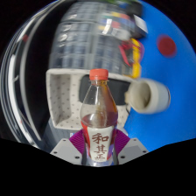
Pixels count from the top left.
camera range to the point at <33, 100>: 30 cm
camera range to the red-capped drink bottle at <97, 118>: 9 cm
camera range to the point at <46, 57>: 36 cm
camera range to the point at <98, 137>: 9 cm
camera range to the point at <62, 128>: 38 cm
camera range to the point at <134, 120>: 39 cm
